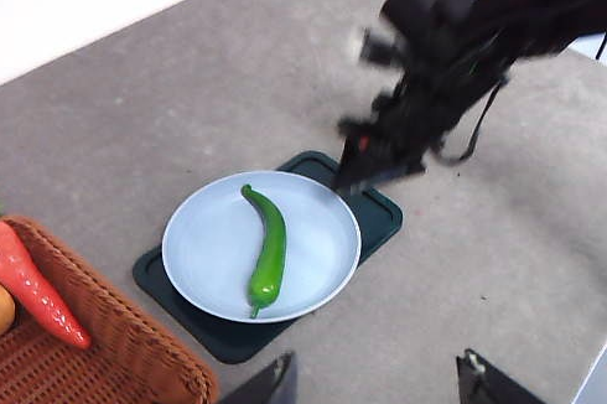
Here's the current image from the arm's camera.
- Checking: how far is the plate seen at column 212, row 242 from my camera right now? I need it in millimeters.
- 606 mm
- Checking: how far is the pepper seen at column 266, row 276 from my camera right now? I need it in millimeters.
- 562 mm
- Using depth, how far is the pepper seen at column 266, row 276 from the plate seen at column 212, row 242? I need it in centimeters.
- 8.8 cm
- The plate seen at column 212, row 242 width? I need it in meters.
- 0.203 m
